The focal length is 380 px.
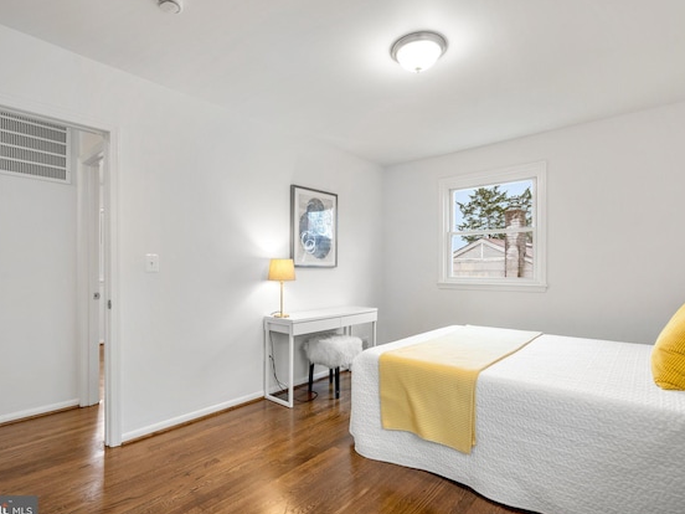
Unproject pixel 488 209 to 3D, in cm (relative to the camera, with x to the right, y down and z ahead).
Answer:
(154, -50, 397)

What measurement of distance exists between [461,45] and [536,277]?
7.60ft

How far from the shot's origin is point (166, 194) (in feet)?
8.88

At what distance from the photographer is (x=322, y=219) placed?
3865 millimetres

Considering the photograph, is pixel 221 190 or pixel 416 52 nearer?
pixel 416 52

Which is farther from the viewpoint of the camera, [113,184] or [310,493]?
[113,184]

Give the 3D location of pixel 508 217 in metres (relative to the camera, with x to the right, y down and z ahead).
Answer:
(1.69, -0.40, 3.84)

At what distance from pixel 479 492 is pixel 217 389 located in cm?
200

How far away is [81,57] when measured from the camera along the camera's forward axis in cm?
232

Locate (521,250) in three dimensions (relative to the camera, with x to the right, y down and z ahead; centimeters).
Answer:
(178, -7, 373)

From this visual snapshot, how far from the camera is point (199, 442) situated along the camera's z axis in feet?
8.07

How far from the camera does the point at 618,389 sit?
1.68 metres

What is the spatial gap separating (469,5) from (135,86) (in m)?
2.13

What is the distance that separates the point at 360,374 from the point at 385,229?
8.71 feet

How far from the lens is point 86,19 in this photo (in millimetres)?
1973

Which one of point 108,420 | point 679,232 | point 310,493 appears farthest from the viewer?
point 679,232

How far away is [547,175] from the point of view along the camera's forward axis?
3.48 meters

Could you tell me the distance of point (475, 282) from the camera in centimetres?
394

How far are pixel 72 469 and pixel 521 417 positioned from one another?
242 cm

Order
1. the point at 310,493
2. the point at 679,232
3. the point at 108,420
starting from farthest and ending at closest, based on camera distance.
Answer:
the point at 679,232 > the point at 108,420 > the point at 310,493

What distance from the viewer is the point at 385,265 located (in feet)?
15.4

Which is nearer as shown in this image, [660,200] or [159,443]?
[159,443]

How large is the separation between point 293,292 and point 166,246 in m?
1.25
